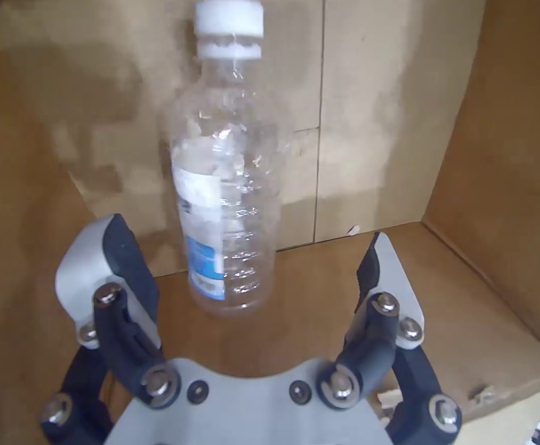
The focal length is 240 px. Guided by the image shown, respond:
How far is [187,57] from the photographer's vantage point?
0.125 meters

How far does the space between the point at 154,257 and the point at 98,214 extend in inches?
2.24

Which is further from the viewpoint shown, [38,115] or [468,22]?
[468,22]

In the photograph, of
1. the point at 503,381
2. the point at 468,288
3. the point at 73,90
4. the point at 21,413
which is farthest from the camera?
the point at 468,288

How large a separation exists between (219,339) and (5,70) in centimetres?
20.6

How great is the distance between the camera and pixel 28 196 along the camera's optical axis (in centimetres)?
11.1

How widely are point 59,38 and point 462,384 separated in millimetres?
294

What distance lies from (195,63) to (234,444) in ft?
0.527

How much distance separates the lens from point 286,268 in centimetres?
21.6

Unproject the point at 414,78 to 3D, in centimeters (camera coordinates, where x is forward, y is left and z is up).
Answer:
(16.1, -9.7, 9.6)

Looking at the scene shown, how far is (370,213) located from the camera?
229 millimetres

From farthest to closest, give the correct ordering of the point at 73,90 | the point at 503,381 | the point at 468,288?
the point at 468,288, the point at 503,381, the point at 73,90

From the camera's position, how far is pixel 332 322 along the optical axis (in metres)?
0.177

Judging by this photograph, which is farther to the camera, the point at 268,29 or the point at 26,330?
the point at 268,29

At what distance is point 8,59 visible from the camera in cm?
10.2

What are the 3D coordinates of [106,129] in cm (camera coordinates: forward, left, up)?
(13.5, 9.8, 5.6)

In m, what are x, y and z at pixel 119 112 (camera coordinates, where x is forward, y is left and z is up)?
(0.131, 0.088, 0.065)

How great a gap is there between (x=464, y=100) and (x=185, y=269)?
26.2 centimetres

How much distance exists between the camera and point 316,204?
0.208 meters

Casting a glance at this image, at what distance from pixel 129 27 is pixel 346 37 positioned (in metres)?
0.119

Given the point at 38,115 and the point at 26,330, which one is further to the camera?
the point at 38,115

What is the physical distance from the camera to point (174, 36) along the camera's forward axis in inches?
4.66

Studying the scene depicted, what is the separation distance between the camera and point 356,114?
6.59 inches
